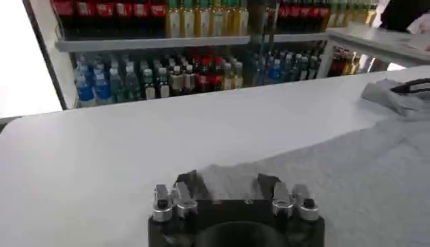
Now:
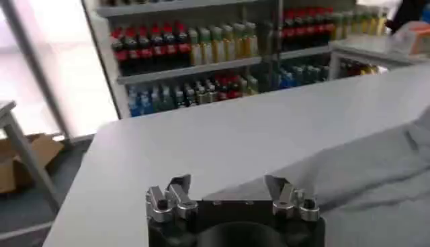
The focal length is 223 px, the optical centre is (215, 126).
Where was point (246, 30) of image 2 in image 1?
[236, 0]
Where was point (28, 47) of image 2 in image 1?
out of view
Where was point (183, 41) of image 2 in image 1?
[157, 1]
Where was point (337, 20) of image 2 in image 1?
[332, 5]
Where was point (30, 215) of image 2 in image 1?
out of view
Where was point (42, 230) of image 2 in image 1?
out of view
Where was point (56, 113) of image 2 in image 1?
out of view
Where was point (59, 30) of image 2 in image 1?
out of view
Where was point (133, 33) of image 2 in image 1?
out of view
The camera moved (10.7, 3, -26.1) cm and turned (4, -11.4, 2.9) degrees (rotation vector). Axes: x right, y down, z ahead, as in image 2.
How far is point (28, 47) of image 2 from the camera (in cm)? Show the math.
Match in image 1: out of view, so can't triangulate
Depth by eye: about 160.7 cm
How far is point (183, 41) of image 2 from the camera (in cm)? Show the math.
Match in image 1: (157, 1)
Lens distortion: small
With the camera's turn undone = (157, 1) rotated by (-4, 11.4, -2.9) degrees = (198, 26)
Parallax in x = 198 - 183 = 15 px
Pixels from centre = 198 - 215 = -17 px
Depth = (focal length * move right - pixels from centre * move ahead) / parallax = (223 * 10.7 - (-17) * (-26.1)) / 15 = (2386.1 - 443.7) / 15 = 1942.4 / 15 = 129.5 cm
